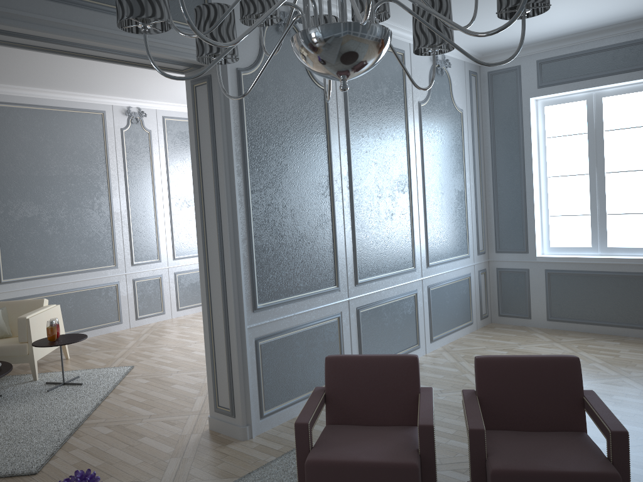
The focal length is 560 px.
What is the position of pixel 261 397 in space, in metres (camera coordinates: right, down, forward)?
(-0.36, 1.00, 3.36)

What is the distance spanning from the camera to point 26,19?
238 centimetres

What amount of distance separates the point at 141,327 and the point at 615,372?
199 inches

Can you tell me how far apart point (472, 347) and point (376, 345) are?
1.16 metres

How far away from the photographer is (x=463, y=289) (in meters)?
5.36

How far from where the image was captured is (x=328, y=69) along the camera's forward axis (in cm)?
125

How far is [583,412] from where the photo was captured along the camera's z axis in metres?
2.40

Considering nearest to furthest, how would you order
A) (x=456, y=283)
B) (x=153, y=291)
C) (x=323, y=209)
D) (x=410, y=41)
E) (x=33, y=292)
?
(x=323, y=209)
(x=410, y=41)
(x=456, y=283)
(x=33, y=292)
(x=153, y=291)

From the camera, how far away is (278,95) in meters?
3.51

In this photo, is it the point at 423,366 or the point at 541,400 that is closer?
the point at 541,400

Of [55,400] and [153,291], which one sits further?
[153,291]

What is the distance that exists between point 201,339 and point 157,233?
5.68 feet

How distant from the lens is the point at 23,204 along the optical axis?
579cm

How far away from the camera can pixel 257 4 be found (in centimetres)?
160

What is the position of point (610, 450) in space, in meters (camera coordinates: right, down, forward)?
(1.08, 0.82, 2.08)

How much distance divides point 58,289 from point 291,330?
3.65 m

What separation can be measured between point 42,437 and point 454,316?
351cm

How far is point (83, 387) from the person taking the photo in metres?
4.45

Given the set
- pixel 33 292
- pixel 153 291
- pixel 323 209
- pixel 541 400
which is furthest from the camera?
pixel 153 291

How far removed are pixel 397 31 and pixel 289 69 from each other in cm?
137

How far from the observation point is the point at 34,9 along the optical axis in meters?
2.40

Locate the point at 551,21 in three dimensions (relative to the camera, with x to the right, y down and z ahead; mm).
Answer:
(1890, -1733, 4586)
